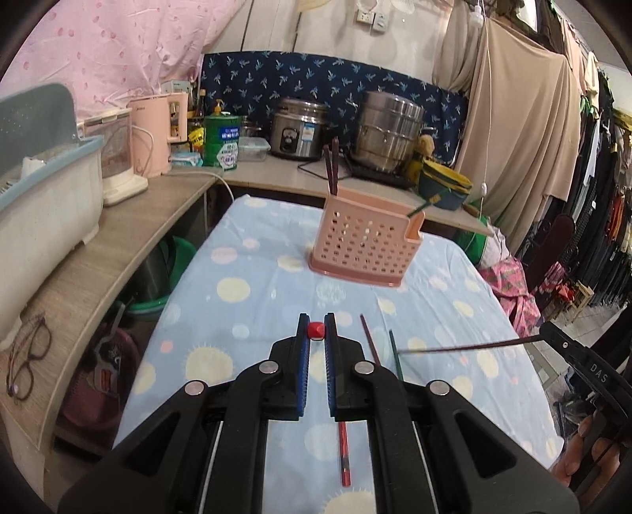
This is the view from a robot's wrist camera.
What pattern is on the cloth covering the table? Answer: It has pale dots of different sizes on a light blue background.
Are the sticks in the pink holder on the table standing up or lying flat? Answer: They are standing up, leaning against the holder's edges.
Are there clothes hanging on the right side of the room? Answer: Yes, many clothes are hanging along the right side.
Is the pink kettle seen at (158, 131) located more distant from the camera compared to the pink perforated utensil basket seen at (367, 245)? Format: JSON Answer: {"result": true}
